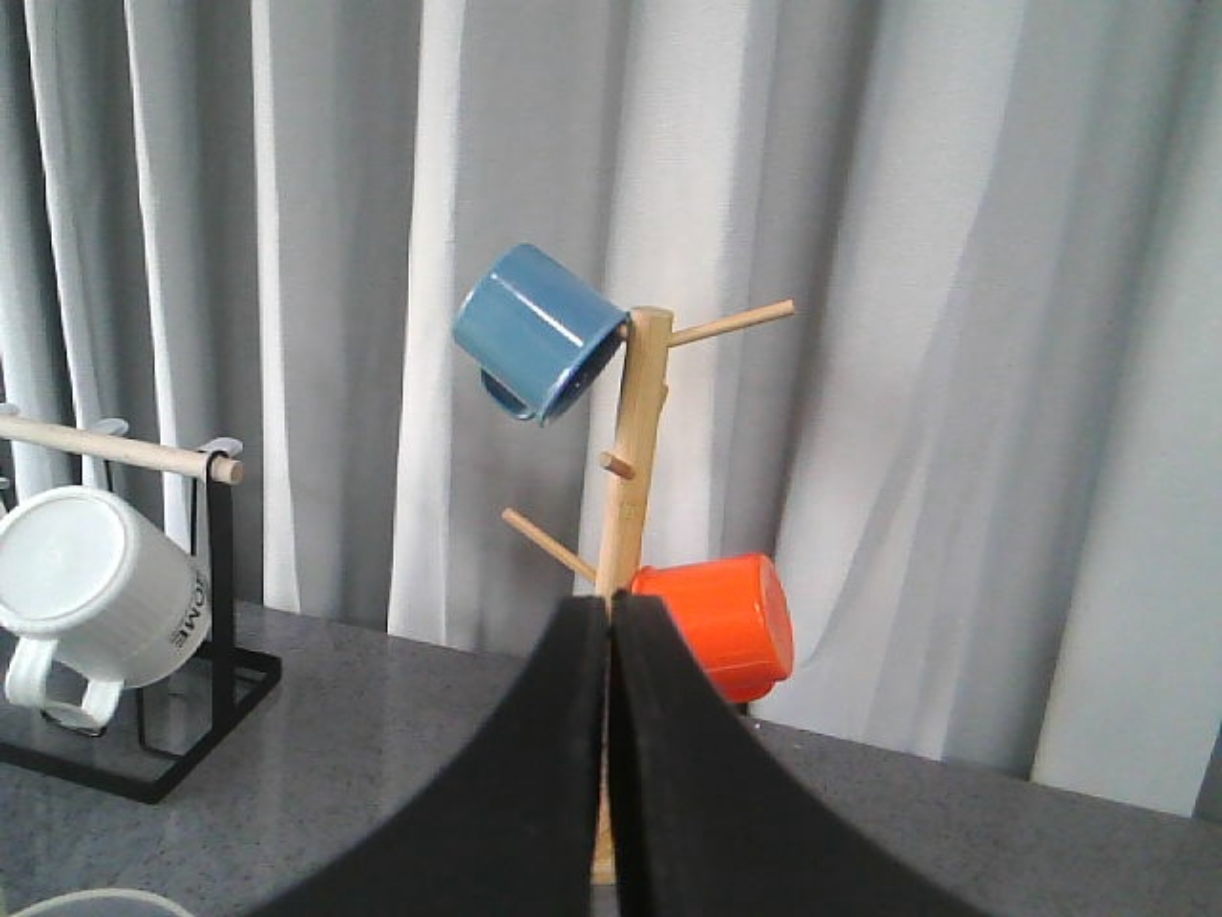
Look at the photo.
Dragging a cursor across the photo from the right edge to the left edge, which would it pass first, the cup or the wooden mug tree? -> The wooden mug tree.
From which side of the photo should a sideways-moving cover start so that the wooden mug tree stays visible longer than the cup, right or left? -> Left.
